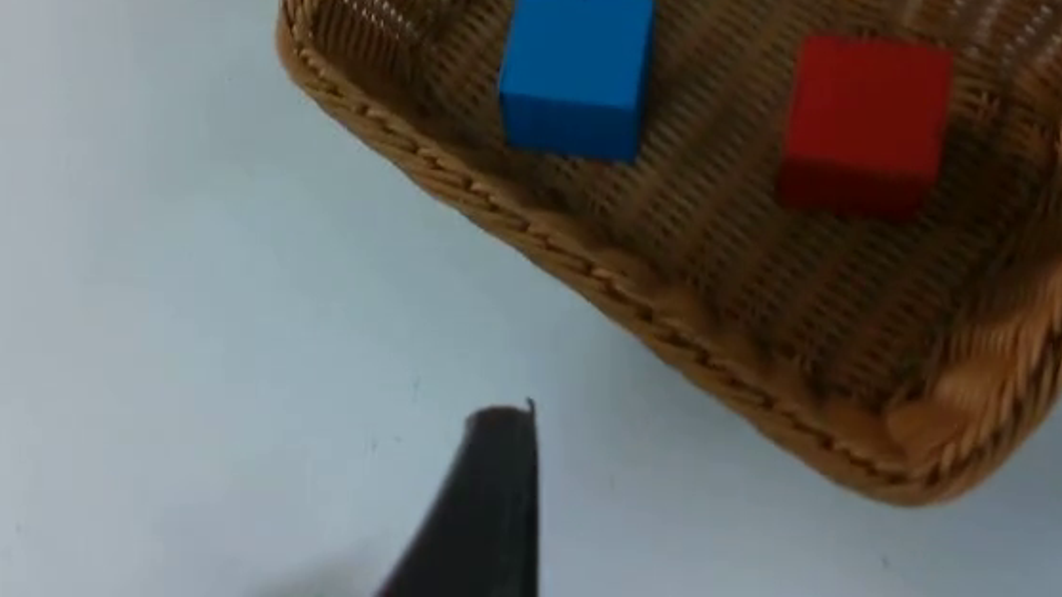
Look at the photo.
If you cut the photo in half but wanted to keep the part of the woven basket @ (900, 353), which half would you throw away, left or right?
left
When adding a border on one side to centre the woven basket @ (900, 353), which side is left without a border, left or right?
left
